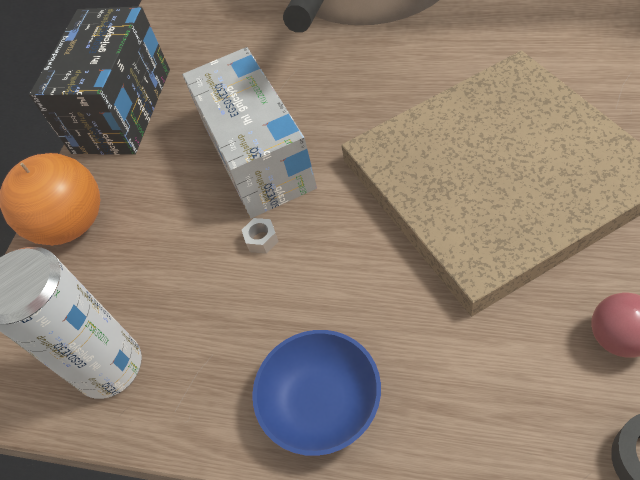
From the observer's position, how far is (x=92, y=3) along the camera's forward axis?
2.444m

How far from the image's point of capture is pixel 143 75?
1.996 feet

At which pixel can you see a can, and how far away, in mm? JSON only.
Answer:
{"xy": [64, 324], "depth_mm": 377}

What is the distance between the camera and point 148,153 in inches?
23.58

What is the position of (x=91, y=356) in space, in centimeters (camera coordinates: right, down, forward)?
(-15.2, 7.8, 41.1)

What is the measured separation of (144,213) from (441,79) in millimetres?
308

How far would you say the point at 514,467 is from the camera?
1.283 feet

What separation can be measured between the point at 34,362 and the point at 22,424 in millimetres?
50

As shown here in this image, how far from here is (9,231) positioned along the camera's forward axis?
1830 millimetres

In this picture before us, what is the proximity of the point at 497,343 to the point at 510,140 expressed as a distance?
174 mm

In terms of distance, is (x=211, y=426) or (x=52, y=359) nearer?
(x=52, y=359)

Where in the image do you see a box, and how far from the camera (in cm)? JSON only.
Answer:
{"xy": [102, 81], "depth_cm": 54.3}

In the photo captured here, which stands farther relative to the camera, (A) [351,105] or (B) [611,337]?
(A) [351,105]

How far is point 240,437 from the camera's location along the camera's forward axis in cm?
42.9

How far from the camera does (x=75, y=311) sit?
382 mm

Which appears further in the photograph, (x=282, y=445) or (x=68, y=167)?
(x=68, y=167)

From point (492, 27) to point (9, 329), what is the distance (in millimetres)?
519

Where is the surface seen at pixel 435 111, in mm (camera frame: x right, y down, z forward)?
(101, -113, 540)

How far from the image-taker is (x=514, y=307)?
1.481ft
